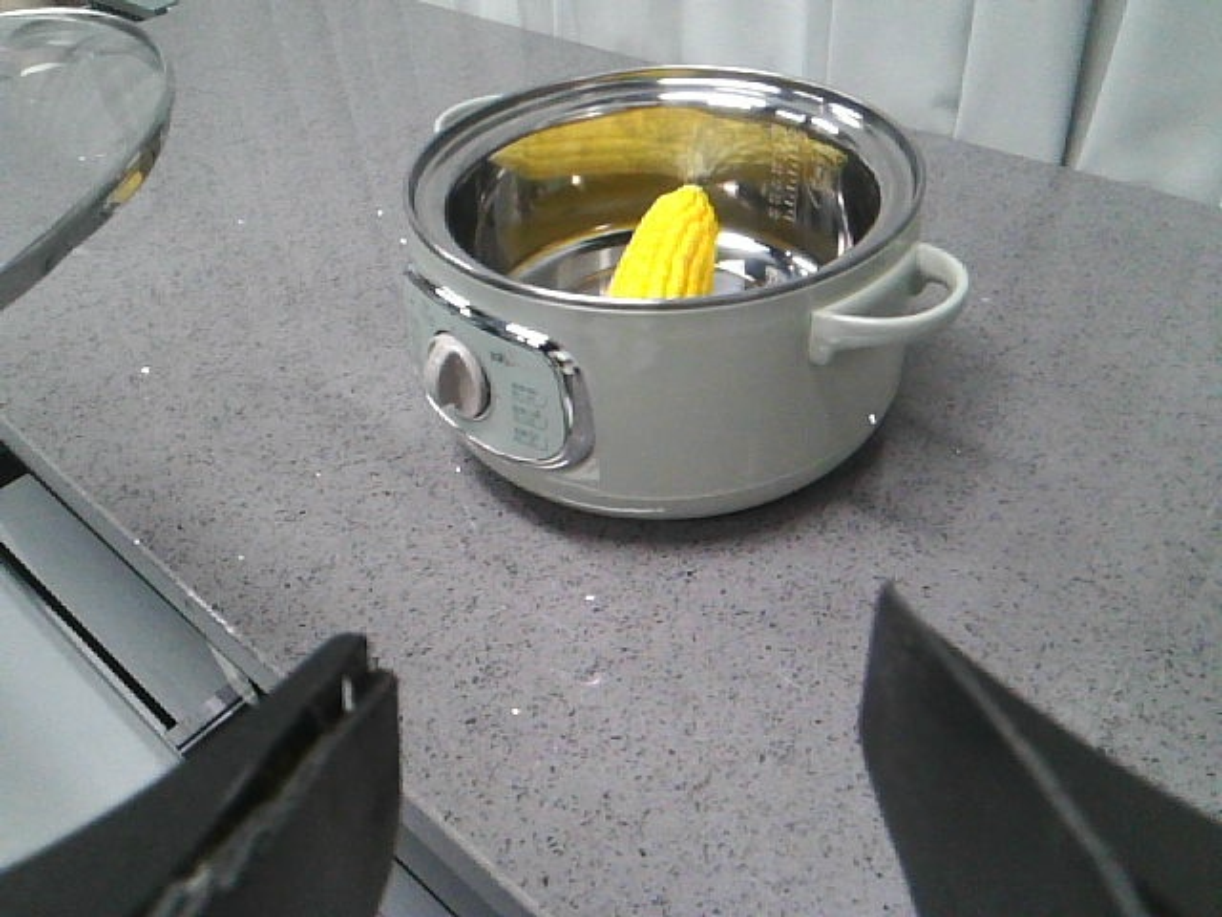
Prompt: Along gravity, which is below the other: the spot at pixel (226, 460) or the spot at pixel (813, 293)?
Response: The spot at pixel (226, 460)

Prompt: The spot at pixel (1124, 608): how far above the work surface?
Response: Approximately 0.0 in

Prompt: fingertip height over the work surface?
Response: Approximately 9.0 in

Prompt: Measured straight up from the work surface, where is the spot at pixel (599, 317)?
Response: Approximately 5.1 in

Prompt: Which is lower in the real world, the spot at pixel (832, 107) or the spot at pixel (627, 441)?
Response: The spot at pixel (627, 441)

